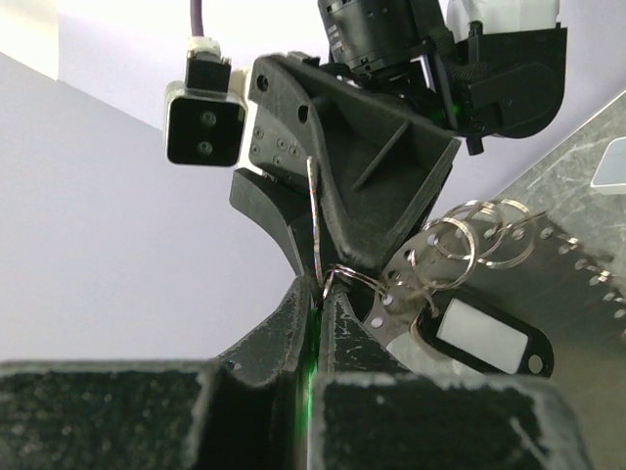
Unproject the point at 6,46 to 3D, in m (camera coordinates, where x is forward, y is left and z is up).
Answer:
(0.841, 0.584, 0.359)

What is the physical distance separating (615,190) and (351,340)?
0.55 metres

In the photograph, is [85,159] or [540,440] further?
[85,159]

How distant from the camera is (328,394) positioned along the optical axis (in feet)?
0.11

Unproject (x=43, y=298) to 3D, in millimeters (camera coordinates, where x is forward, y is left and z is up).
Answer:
(726, 447, -105)

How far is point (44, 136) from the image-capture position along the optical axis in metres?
0.82

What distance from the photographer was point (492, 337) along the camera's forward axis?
143 millimetres

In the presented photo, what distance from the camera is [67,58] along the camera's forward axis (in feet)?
2.87

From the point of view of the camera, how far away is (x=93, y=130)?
0.86 meters

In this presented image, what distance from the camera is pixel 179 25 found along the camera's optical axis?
0.75m

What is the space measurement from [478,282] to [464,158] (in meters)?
0.71

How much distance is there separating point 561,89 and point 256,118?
185 mm

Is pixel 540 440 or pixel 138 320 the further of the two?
pixel 138 320

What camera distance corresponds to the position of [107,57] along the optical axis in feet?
2.77

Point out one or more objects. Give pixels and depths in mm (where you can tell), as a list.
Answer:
- black tag [485,338]: 143 mm
- thin wire keyring [315,210]
- perforated silvery plate [567,295]: 143 mm

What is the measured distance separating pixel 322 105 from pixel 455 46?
127 mm

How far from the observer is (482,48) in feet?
0.81
